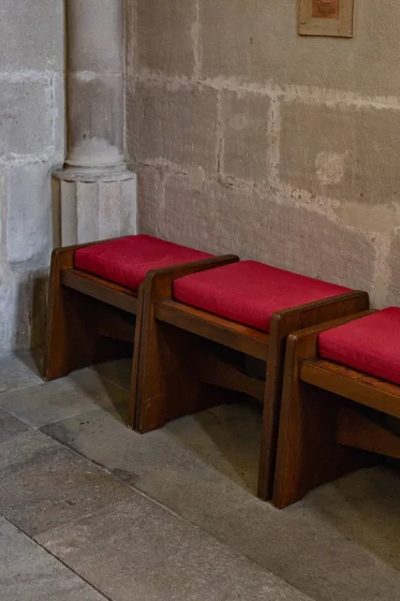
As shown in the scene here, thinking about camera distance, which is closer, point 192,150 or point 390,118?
point 390,118

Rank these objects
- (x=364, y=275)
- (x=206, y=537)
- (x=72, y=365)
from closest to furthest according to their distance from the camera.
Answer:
1. (x=206, y=537)
2. (x=364, y=275)
3. (x=72, y=365)

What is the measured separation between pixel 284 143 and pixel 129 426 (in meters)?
1.16

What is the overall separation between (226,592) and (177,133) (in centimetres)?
201

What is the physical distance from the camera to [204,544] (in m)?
2.71

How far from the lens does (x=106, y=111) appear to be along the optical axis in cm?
406

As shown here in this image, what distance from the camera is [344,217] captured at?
3.35 m

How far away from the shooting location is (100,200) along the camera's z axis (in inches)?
160

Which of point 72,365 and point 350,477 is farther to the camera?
point 72,365

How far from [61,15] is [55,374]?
1.47 meters

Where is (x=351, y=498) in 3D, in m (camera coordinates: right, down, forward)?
(0.47, 0.61, 3.01)

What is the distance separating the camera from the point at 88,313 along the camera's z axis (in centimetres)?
399

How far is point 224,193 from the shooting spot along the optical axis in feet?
12.3

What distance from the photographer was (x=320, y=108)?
3337 millimetres

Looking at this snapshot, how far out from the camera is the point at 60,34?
401 centimetres

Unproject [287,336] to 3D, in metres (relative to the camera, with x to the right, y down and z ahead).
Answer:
(0.26, 0.11, 2.88)

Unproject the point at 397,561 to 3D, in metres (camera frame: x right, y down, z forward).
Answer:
(0.54, 0.72, 2.66)

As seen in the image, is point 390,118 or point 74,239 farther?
point 74,239

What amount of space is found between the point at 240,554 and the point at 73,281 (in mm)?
1461

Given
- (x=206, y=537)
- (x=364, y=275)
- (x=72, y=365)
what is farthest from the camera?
(x=72, y=365)

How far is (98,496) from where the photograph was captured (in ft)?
9.78

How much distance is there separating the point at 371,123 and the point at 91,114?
134 cm

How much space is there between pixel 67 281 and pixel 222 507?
1.24 m
